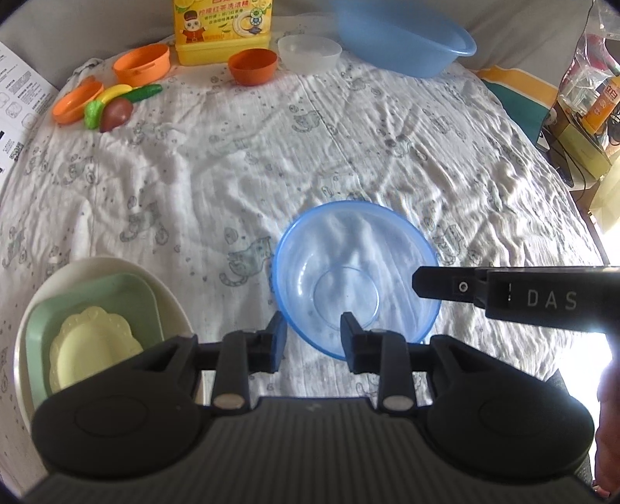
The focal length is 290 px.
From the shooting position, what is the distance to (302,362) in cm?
18.8

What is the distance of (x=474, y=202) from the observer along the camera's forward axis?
279 mm

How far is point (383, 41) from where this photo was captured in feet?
1.118

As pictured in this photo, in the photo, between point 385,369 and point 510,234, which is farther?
point 510,234

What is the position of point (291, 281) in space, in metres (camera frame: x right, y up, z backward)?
(-0.012, -0.017, -0.155)

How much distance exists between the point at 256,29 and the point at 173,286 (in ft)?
1.233

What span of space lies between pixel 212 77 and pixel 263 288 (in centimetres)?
31.4

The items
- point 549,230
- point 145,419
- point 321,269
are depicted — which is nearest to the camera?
point 145,419

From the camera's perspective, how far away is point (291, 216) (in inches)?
9.57

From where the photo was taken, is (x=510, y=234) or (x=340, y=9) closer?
(x=510, y=234)

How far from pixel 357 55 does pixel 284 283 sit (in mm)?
435

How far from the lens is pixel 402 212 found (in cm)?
26.1

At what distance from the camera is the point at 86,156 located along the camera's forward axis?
0.251 m

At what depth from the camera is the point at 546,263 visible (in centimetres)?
26.1

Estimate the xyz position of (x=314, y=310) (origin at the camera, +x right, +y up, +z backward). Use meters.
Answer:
(0.001, -0.034, -0.158)

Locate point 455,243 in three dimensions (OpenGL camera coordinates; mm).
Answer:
(137, 5, -254)

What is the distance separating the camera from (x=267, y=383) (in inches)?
6.98

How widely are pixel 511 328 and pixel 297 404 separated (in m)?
0.248

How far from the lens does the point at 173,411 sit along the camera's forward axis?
51 millimetres

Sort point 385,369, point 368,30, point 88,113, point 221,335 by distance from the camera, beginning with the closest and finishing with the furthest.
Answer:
point 385,369, point 221,335, point 88,113, point 368,30

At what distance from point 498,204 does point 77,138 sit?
1.757ft

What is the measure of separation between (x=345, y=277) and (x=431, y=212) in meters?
0.149

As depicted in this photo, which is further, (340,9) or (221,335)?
(340,9)
